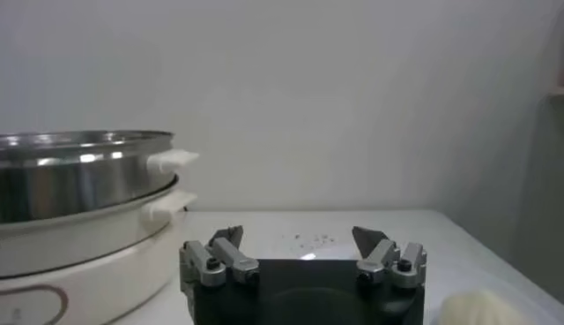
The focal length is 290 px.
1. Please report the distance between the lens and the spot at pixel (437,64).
59.5 cm
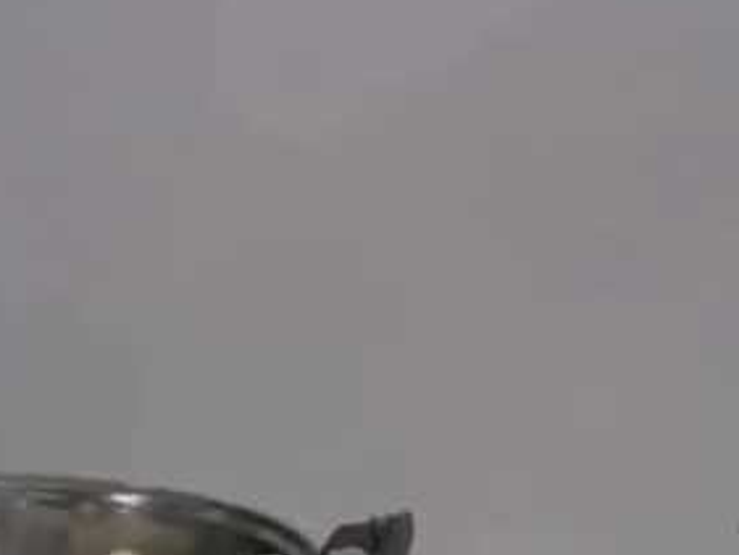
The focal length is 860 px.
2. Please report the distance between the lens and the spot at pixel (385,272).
68.6 cm
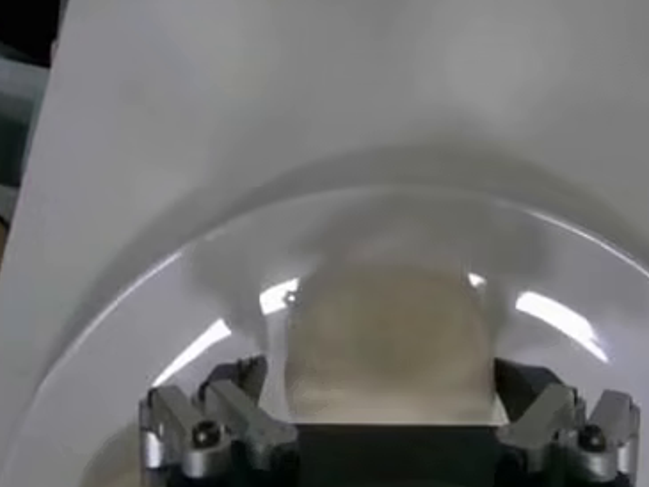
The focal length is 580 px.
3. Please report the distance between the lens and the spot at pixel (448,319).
22.2 cm
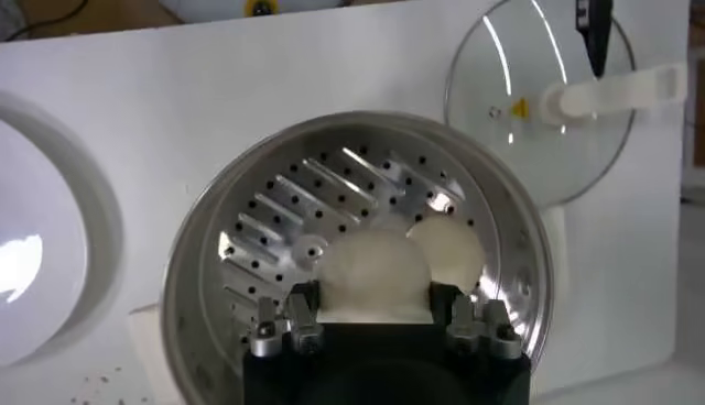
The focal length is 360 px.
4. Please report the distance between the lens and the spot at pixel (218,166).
44.5 cm
